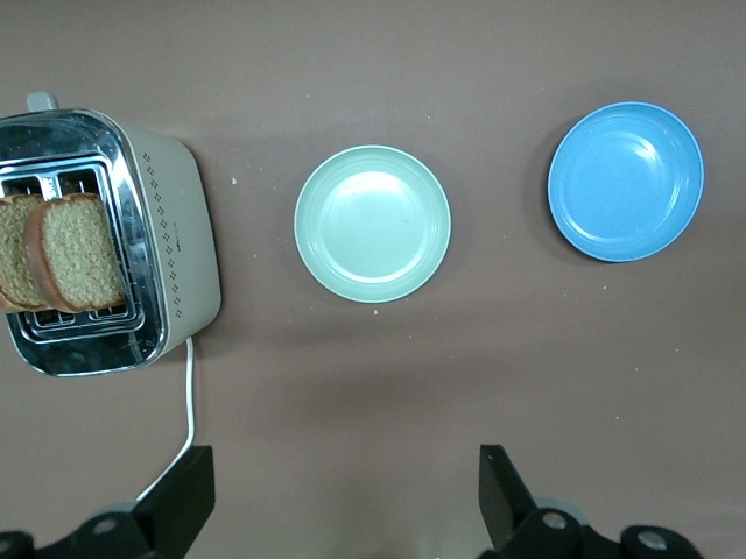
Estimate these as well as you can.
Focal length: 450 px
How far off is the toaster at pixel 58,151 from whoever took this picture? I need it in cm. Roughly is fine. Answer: Estimated at 40cm.
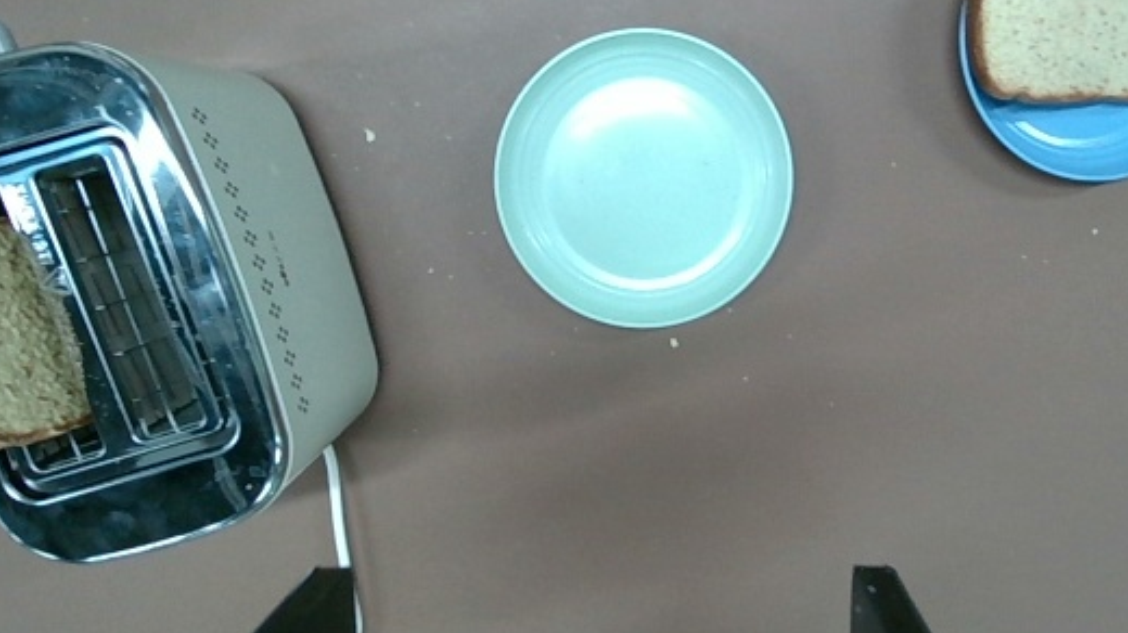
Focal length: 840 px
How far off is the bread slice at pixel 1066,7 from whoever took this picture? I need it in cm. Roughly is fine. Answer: Estimated at 54cm.
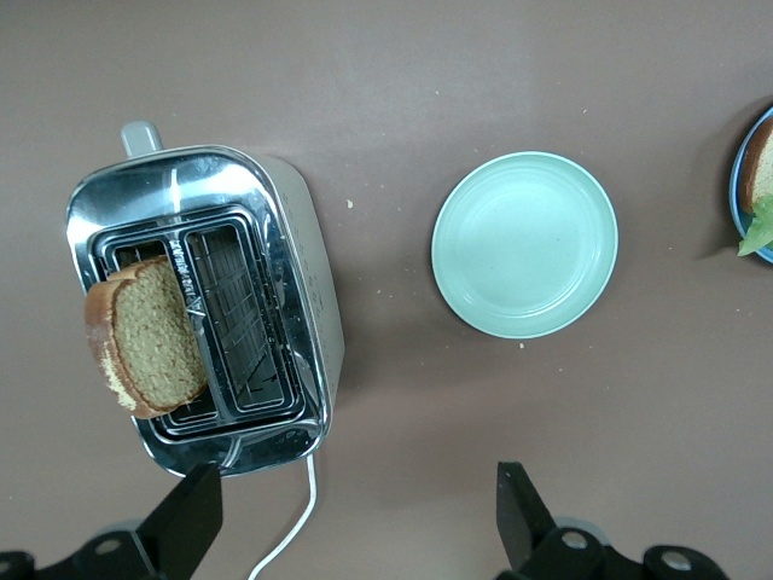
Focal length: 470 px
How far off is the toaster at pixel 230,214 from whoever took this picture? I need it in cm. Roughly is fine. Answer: Estimated at 32cm.
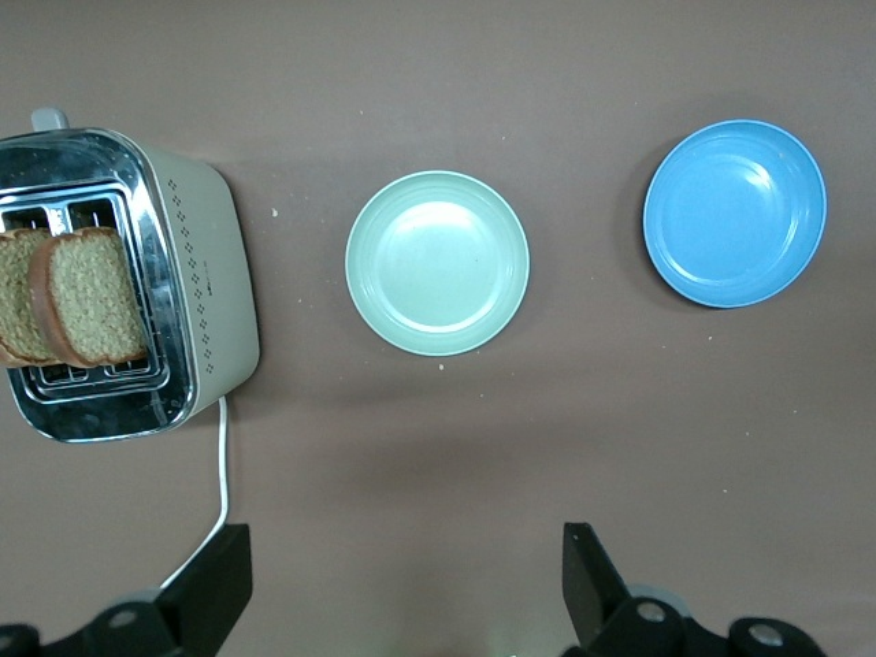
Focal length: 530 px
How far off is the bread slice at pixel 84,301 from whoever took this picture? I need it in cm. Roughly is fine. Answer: Estimated at 39cm.
